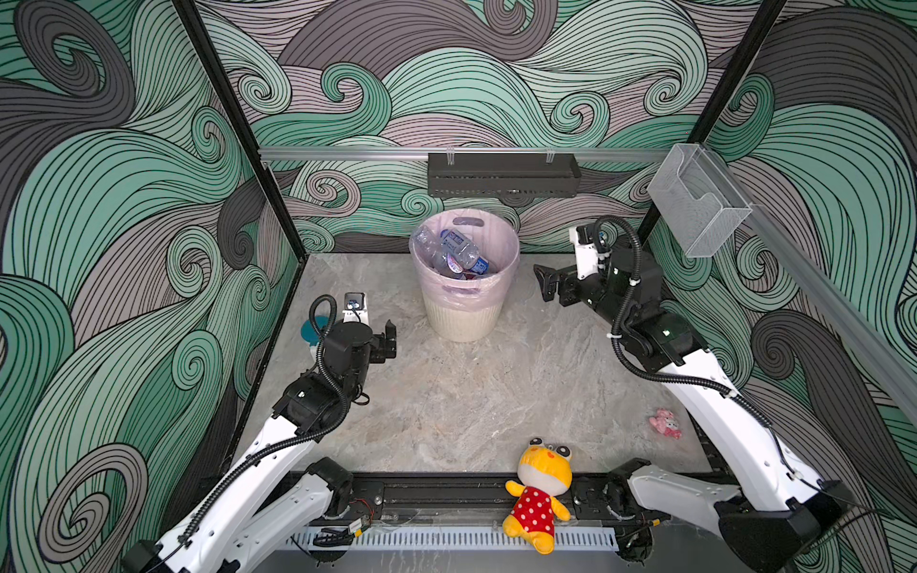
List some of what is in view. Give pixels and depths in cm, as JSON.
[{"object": "white ribbed waste bin", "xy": [450, 322], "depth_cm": 92.6}]
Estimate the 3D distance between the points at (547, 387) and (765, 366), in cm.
47.0
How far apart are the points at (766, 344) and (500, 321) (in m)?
0.61
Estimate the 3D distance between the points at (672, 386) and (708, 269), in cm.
61.0
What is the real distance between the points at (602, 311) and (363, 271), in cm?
84.1
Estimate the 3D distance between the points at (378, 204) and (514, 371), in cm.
66.3
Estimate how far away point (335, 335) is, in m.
0.52
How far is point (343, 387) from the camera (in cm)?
52.5
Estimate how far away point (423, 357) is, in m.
0.98
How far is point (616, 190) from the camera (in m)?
1.09
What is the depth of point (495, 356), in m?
0.98
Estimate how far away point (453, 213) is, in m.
0.94
